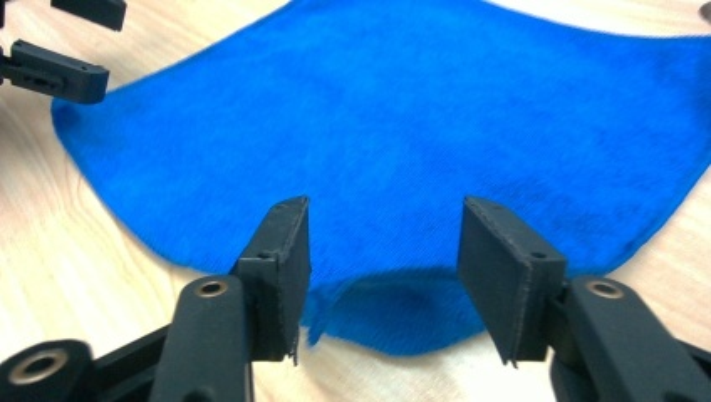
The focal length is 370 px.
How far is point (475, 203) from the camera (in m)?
0.10
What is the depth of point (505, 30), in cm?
26.6
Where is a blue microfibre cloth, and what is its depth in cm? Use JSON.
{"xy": [391, 106], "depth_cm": 22.7}
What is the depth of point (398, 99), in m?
0.23
